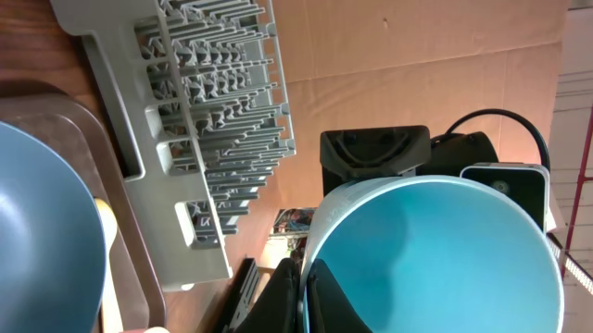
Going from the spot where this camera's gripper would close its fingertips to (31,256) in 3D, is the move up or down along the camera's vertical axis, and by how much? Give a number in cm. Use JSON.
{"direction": "down", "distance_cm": 3.4}

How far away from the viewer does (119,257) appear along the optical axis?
32.3 cm

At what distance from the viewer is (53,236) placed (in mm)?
233

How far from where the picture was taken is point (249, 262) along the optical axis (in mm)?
655

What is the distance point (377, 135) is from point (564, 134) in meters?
3.15

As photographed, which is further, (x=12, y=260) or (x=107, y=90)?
(x=107, y=90)

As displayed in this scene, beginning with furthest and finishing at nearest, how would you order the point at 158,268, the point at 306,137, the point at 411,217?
the point at 306,137, the point at 158,268, the point at 411,217

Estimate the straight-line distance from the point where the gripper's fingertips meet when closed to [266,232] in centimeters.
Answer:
74.1

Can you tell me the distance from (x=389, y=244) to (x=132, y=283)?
31.1 centimetres

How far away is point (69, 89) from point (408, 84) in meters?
0.74

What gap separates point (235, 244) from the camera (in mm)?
623

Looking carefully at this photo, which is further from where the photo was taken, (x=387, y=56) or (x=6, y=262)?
(x=387, y=56)

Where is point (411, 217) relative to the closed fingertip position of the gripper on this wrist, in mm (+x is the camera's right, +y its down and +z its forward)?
(53, -10, 44)

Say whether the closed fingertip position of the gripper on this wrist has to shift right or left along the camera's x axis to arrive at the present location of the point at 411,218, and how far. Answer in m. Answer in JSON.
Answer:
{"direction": "right", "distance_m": 0.054}

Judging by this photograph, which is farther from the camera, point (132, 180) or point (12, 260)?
point (132, 180)

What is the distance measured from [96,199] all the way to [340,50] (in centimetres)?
68.3

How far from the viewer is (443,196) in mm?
119

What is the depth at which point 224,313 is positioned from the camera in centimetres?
53.6

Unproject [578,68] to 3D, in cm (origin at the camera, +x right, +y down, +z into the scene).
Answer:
(210.5, -74.0, 224.4)

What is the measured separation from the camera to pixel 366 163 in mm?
164

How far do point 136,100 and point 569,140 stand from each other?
10.618 feet

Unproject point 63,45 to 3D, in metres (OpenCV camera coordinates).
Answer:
(-0.224, -0.115, 0.283)

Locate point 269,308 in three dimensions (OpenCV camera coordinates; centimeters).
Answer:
(-0.6, 2.9, 6.2)

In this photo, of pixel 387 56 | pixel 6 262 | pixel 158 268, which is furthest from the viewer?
pixel 387 56

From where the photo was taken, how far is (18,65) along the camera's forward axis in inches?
9.60

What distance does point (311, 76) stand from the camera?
32.89 inches

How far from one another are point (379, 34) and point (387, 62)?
7.3 centimetres
